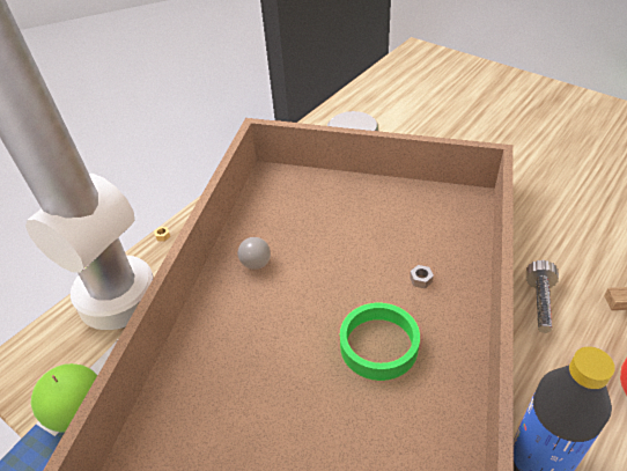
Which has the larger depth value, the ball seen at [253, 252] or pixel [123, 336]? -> the ball seen at [253, 252]
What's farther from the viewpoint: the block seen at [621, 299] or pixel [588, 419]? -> the block seen at [621, 299]
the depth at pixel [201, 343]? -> 26.5 in
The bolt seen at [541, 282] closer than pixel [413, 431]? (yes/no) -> no
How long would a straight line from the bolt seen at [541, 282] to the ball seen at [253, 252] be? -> 14.1 in
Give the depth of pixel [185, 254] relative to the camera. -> 27.5 in
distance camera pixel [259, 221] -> 32.1 in
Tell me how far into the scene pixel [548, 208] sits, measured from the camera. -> 31.8 in
